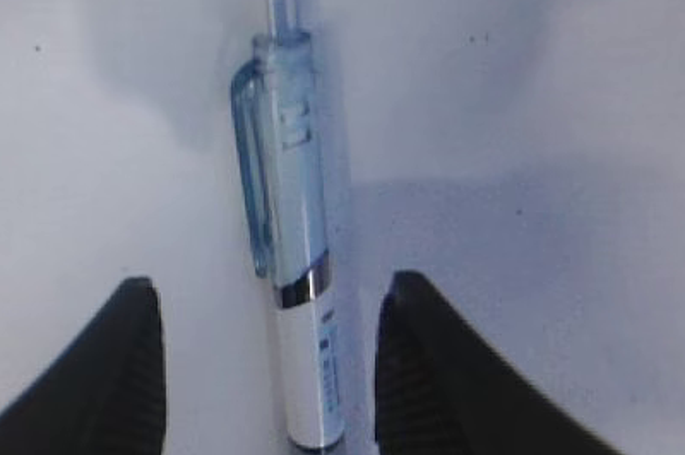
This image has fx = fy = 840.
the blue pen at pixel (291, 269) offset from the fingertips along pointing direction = 3.3 cm
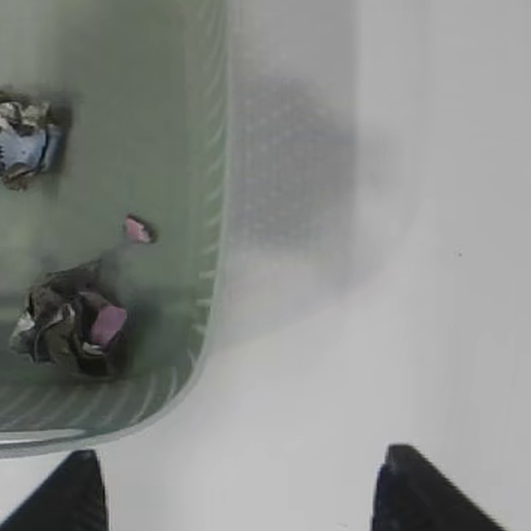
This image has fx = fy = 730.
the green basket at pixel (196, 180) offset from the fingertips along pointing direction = 19.8 cm
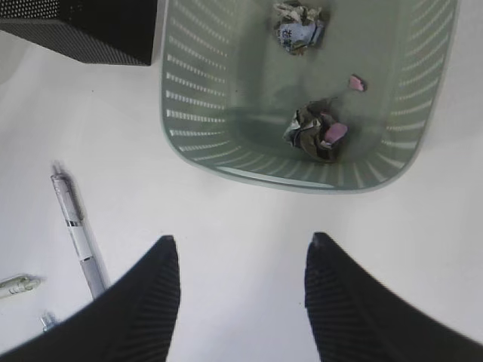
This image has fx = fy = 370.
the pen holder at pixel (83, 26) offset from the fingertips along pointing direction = 16.2 cm
